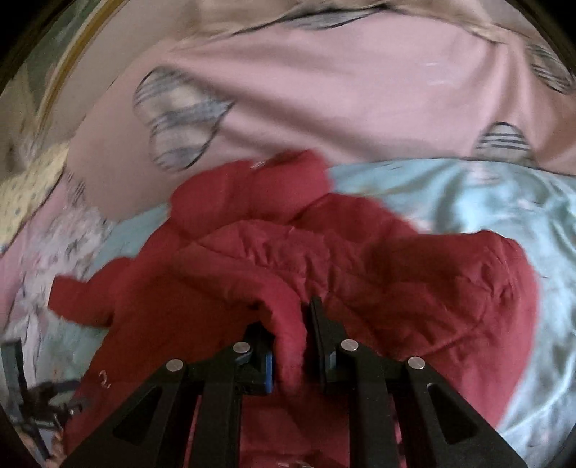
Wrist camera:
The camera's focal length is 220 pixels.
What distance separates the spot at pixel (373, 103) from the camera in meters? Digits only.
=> 0.253
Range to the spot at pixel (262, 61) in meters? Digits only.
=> 0.236
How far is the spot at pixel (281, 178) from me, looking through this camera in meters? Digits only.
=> 0.272
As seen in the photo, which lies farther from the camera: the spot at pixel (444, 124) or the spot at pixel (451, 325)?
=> spot at pixel (444, 124)
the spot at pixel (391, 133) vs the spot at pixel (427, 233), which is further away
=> spot at pixel (391, 133)
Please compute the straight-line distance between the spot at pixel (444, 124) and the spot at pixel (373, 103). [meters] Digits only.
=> 0.121
